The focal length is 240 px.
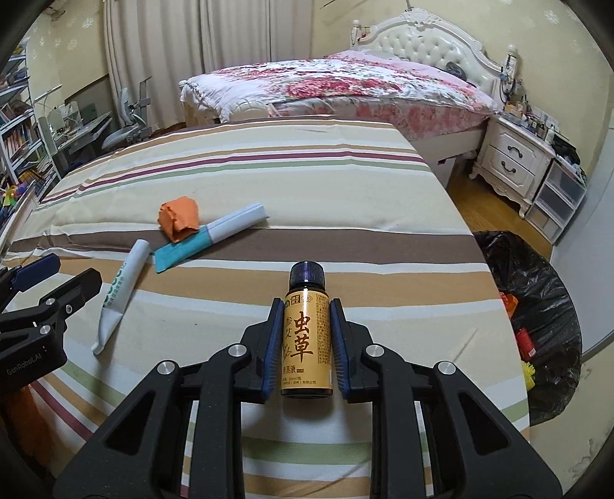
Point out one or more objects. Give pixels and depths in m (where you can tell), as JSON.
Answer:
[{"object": "small brown bottle", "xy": [306, 338], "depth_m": 0.097}, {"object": "black trash bag", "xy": [537, 307]}]

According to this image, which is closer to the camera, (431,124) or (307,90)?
(307,90)

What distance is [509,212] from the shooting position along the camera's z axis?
1.201m

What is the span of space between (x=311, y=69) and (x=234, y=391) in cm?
123.4

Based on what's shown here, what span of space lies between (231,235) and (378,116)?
2.425ft

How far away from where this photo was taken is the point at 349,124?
325mm

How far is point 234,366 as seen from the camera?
6.7 cm

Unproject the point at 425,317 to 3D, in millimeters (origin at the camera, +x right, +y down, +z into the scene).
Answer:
(71, 42, 125)

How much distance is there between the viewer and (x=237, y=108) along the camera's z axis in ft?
1.428

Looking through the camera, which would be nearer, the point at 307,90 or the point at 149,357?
the point at 149,357

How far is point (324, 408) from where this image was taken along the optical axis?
96mm

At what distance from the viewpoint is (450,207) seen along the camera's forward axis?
191mm

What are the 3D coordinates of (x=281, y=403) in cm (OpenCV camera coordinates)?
(-1.3, 7.7, 9.8)

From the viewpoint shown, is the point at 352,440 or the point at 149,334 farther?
the point at 149,334

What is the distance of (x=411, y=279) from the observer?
14.3 centimetres

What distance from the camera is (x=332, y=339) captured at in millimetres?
98

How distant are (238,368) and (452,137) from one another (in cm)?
140.4

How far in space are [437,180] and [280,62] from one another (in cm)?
204.6
